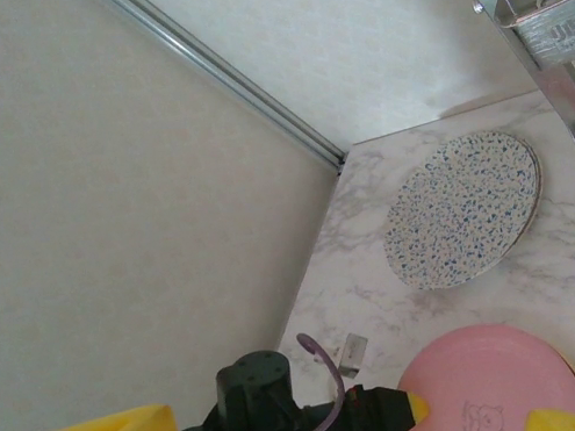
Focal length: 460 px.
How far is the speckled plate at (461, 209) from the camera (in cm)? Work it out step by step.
Physical size: about 25.4 cm
Edge pixels: (396, 275), (526, 145)
Size in pixels = sqrt((526 - 396)^2 + (275 - 145)^2) = 184 px
Distance from the camera = focal length * physical size / size in pixels = 460 * 25.4 / 184 = 63.5 cm
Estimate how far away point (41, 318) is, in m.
0.676
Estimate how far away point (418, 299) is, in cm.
66.1
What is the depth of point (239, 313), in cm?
89.3
